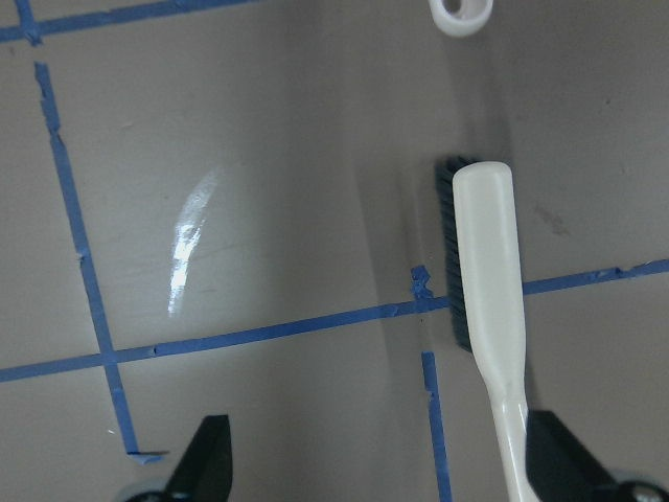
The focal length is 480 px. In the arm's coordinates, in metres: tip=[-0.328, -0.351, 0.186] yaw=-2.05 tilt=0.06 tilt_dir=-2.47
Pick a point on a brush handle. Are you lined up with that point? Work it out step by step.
Brush handle: pixel (484, 204)
Going straight down, the gripper lands at: (341, 292)
Error right in the picture ≈ 0.088 m
Error up in the picture ≈ 0.066 m
Picture right, in the arm's axes = (cos(yaw), sin(yaw)) = (cos(-2.05), sin(-2.05)) = (-0.461, -0.887)
Picture up, in the arm's axes = (-sin(yaw), cos(yaw)) = (0.887, -0.461)
Move = error right × picture right + error up × picture up = 0.088 × (-0.461, -0.887) + 0.066 × (0.887, -0.461) = (0.018, -0.108) m
Target = tip + move = (-0.328, -0.351) + (0.018, -0.108) = (-0.310, -0.459) m
Length of the move = √(0.018² + (-0.108)²) = 0.109 m
Lined up (within 0.02 m)? 0.109 ≥ 0.02, so no
